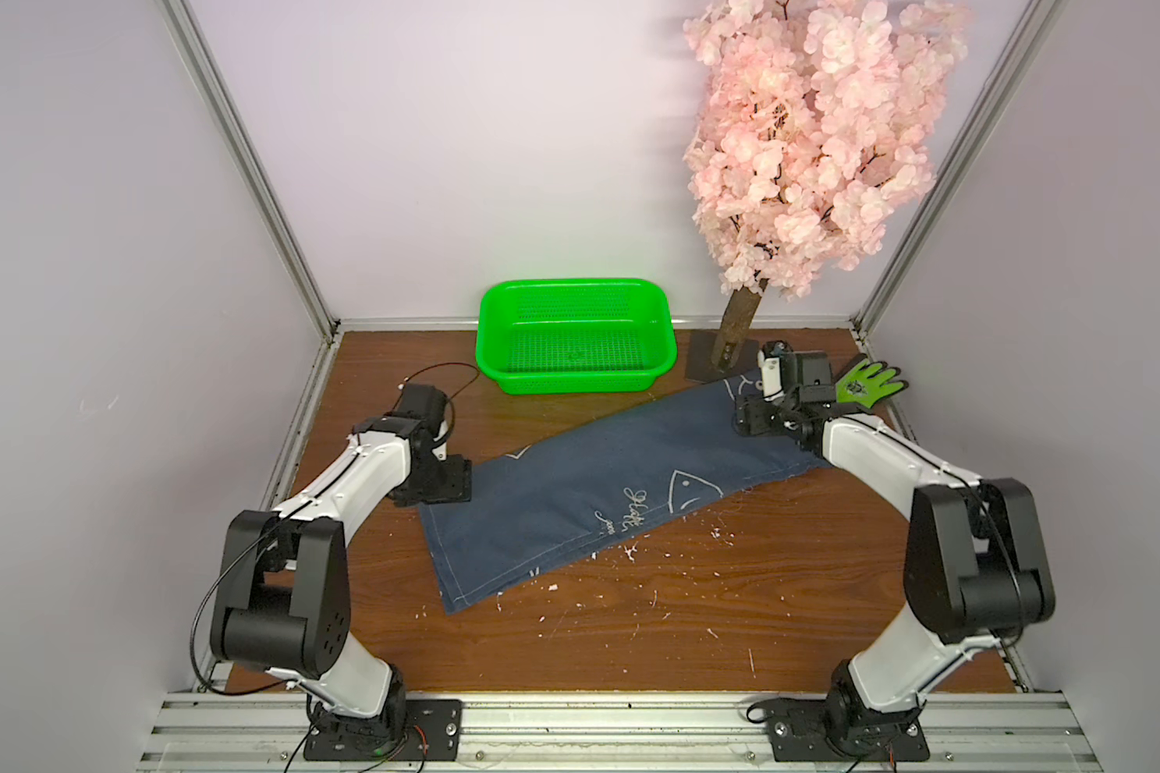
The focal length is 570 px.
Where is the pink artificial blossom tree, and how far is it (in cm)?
(820, 108), 68.4 cm
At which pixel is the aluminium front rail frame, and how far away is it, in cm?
(545, 732), 76.1 cm
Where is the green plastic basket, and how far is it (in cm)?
(544, 335), 121.1 cm
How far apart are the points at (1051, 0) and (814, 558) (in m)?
0.850
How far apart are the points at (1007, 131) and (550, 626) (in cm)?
104.2
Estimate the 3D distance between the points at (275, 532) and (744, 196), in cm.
67.6
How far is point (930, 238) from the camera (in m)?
1.044
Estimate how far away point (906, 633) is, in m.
0.557
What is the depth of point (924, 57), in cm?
70.8
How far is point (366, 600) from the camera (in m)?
0.867
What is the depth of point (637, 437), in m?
1.027
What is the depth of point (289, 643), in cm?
45.3
